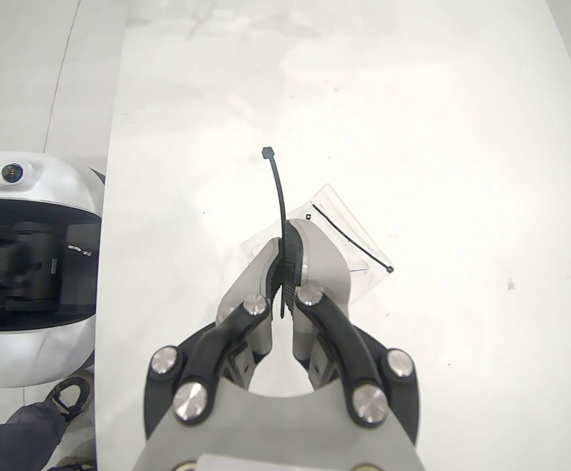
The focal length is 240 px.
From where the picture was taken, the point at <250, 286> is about 10 cm away.
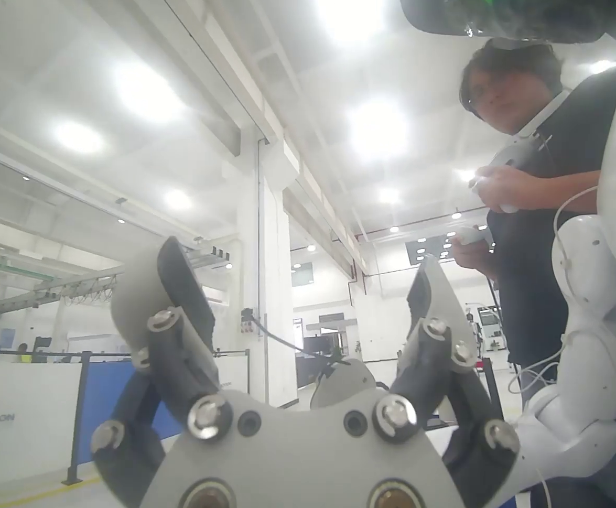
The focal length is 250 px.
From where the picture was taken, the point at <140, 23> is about 408 cm away.
